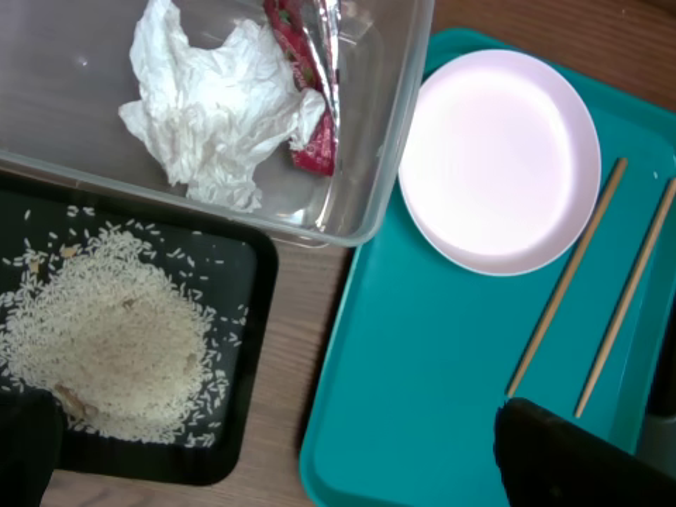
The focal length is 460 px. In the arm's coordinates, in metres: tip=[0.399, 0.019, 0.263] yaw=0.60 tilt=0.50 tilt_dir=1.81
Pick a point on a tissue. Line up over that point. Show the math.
Tissue: pixel (224, 107)
Spot straight below the gripper: (214, 300)
Offset right in the picture: about 0.004 m
Offset up in the picture: about 0.140 m
Picture right, in the arm's axes = (cos(yaw), sin(yaw)) = (cos(0.60), sin(0.60)) = (0.825, 0.565)
Picture up, in the arm's axes = (-sin(yaw), cos(yaw)) = (-0.565, 0.825)
Move = offset right * picture right + offset up * picture up = 0.004 * (0.825, 0.565) + 0.140 * (-0.565, 0.825) = (-0.076, 0.118) m
Target = tip + move = (0.399, 0.019) + (-0.076, 0.118) = (0.323, 0.137) m
Distance to move = sqrt((-0.076)^2 + 0.118^2) = 0.140 m
Lined up to begin with (within 0.02 m)? 0.140 >= 0.02, so no
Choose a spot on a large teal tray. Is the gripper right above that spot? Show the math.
Large teal tray: pixel (437, 321)
Spot straight below the gripper: (214, 300)
Offset right in the picture: about 0.188 m
Offset up in the picture: about -0.021 m
Picture right, in the arm's axes = (cos(yaw), sin(yaw)) = (cos(0.60), sin(0.60)) = (0.825, 0.565)
Picture up, in the arm's axes = (-sin(yaw), cos(yaw)) = (-0.565, 0.825)
Move = offset right * picture right + offset up * picture up = 0.188 * (0.825, 0.565) + (-0.021) * (-0.565, 0.825) = (0.167, 0.089) m
Target = tip + move = (0.399, 0.019) + (0.167, 0.089) = (0.566, 0.108) m
Distance to move = sqrt(0.167^2 + 0.089^2) = 0.189 m
Lined up (within 0.02 m)? 0.189 >= 0.02, so no
